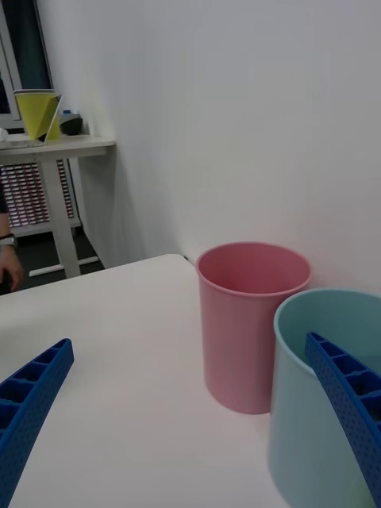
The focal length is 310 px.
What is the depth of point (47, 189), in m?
1.522
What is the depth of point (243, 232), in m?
0.688
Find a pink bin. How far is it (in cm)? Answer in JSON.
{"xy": [240, 297], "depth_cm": 38.3}
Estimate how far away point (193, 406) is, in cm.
49.6
